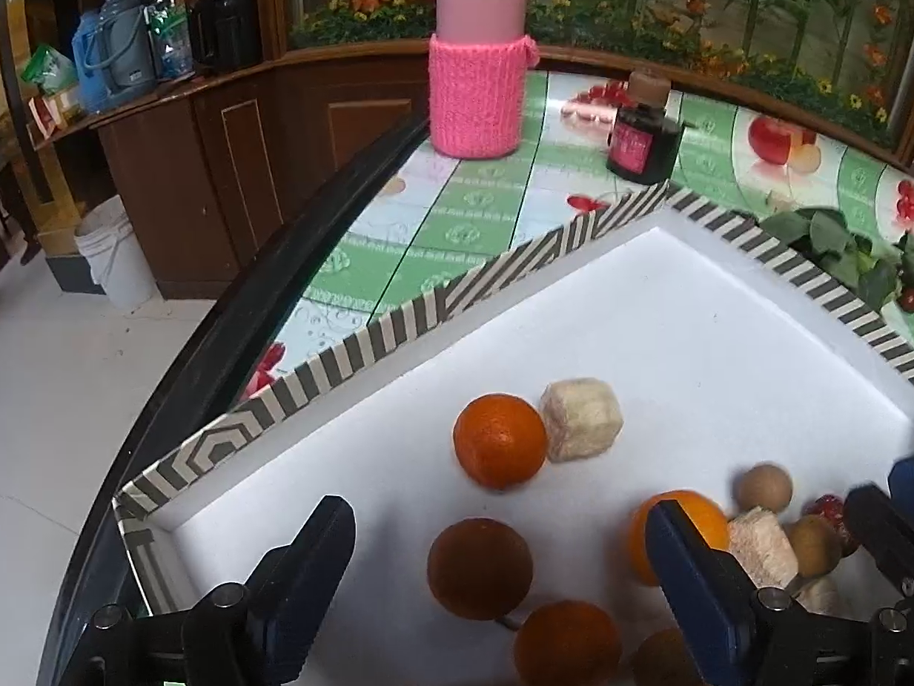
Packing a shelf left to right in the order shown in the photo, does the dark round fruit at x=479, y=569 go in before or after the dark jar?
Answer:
before
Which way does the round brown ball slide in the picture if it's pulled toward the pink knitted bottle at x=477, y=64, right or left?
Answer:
left
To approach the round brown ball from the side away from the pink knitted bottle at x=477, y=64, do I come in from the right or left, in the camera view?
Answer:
right
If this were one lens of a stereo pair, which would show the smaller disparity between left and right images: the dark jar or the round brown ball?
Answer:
the dark jar
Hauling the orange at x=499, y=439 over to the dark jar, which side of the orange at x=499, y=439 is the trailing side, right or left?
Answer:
left
